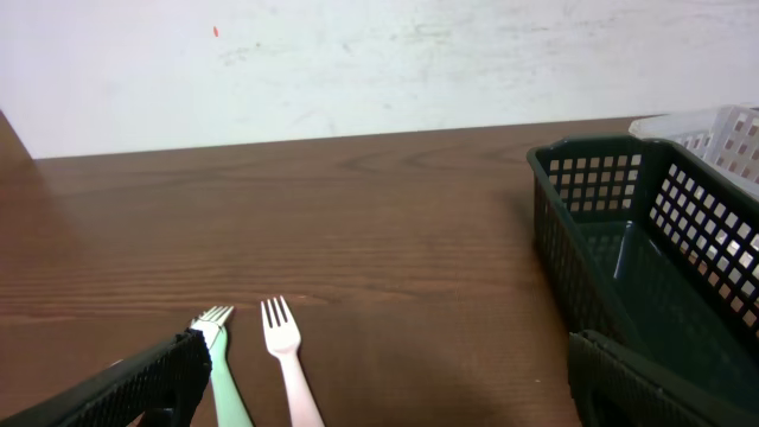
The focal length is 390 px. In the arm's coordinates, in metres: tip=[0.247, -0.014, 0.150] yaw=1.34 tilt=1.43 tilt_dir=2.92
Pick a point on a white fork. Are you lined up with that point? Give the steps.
White fork: pixel (280, 327)
Where the gripper would land if lowered vertically: below the image
Gap right in the image ≈ -0.090 m
Gap up in the image ≈ 0.144 m
Image right, in the arm's axes = (cos(yaw), sin(yaw)) = (cos(1.34), sin(1.34)) = (0.229, 0.973)
Image up, in the arm's axes = (-sin(yaw), cos(yaw)) = (-0.973, 0.229)
Move = gap right × image right + gap up × image up = -0.090 × (0.229, 0.973) + 0.144 × (-0.973, 0.229) = (-0.161, -0.055) m
Goal = tip + move = (0.247, -0.014) + (-0.161, -0.055) = (0.086, -0.069) m
Length of the move = √((-0.161)² + (-0.055)²) = 0.170 m
Lined up (within 0.02 m)? 0.170 ≥ 0.02, so no
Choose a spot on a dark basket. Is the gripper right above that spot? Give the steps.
Dark basket: pixel (646, 223)
Where the gripper would land if lowered vertically: below the image
Gap right in the image ≈ 0.245 m
Gap up in the image ≈ 0.238 m
Image right, in the arm's axes = (cos(yaw), sin(yaw)) = (cos(1.34), sin(1.34)) = (0.229, 0.973)
Image up, in the arm's axes = (-sin(yaw), cos(yaw)) = (-0.973, 0.229)
Move = gap right × image right + gap up × image up = 0.245 × (0.229, 0.973) + 0.238 × (-0.973, 0.229) = (-0.175, 0.293) m
Goal = tip + move = (0.247, -0.014) + (-0.175, 0.293) = (0.072, 0.279) m
Length of the move = √((-0.175)² + 0.293²) = 0.341 m
Lined up (within 0.02 m)? 0.341 ≥ 0.02, so no
